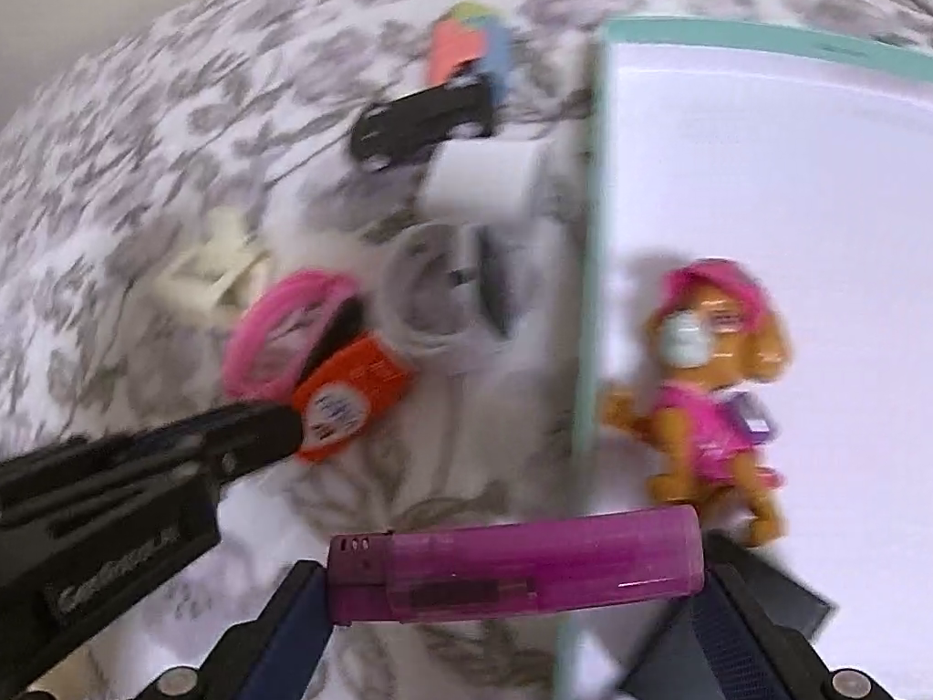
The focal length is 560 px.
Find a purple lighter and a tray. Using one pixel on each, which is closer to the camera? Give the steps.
Purple lighter: pixel (470, 573), depth ≈ 10.8 cm
Tray: pixel (906, 203), depth ≈ 18.1 cm
Comparison: 10.8 < 18.1
Closer: purple lighter
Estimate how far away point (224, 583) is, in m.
0.20
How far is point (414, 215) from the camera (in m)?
0.23
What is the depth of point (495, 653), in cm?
16.9
